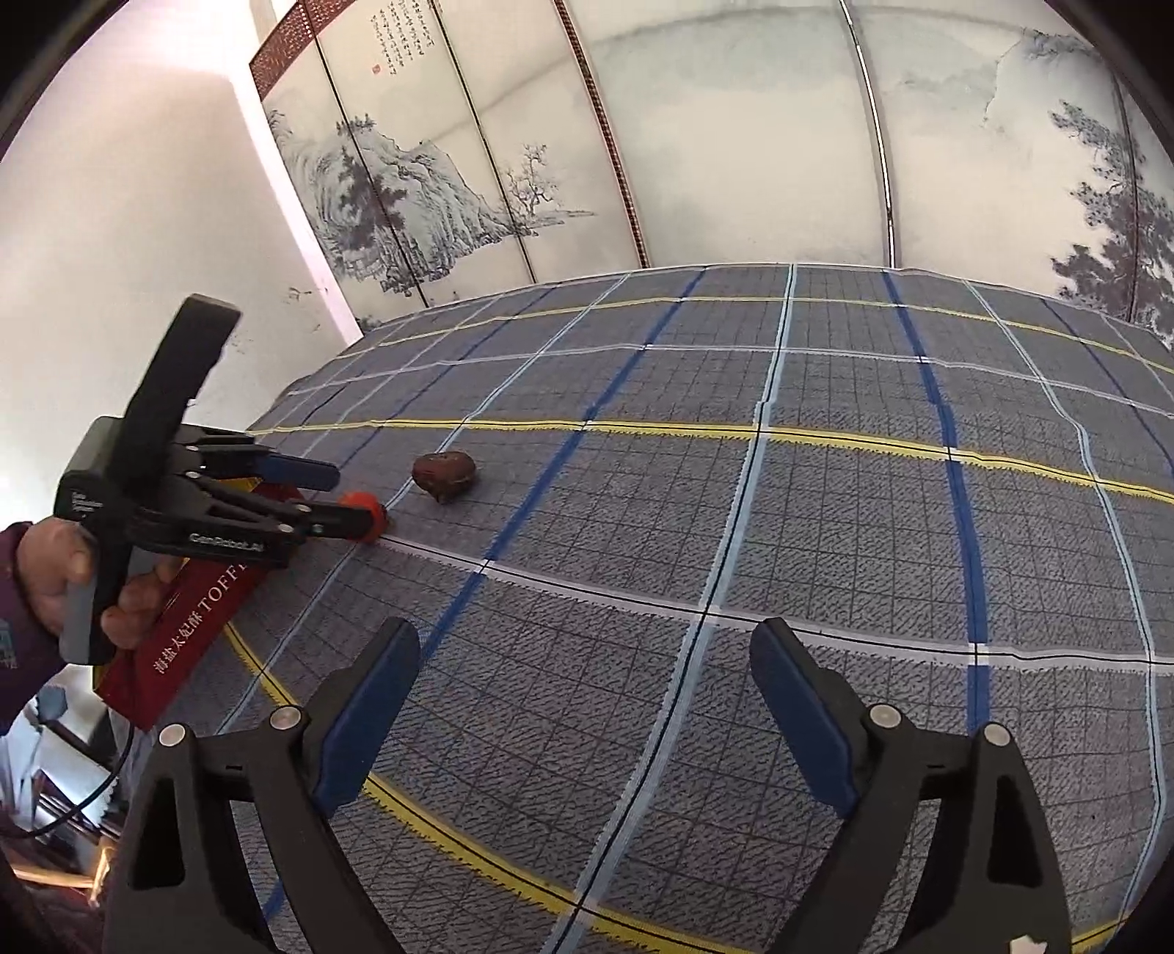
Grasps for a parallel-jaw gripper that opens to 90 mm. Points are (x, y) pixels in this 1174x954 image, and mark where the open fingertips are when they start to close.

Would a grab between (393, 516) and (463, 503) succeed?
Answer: No

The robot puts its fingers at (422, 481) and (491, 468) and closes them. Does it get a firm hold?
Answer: Yes

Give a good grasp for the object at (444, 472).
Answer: [[419, 521], [487, 451]]

